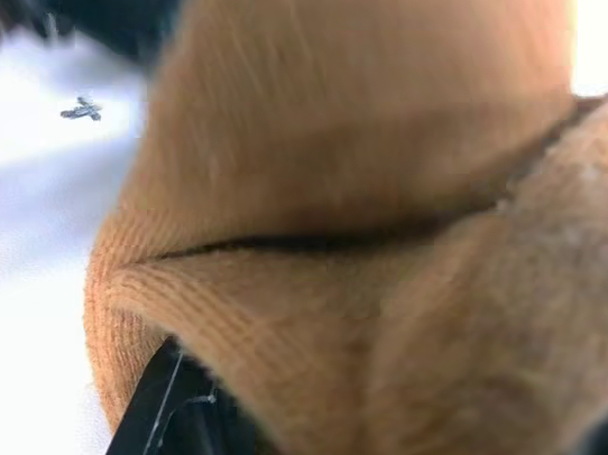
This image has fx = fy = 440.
- Would you say the spot at (226, 427) lies more than 1 inch from where the camera is? Return a boolean.
- True
- In this picture, how far from the camera is the spot at (162, 304)?
- 2.6 inches.
- How far off is the spot at (121, 221) from whoever took this picture?
- 2.9 inches.
- What is the Euclidean distance between the spot at (162, 304) and the spot at (220, 197)?
- 0.7 inches.
- Could you estimate how far the spot at (150, 240) is from the camera?
- 2.9 inches.
- I'd like to know the distance between the spot at (226, 427) and the spot at (150, 240).
- 1.2 inches.
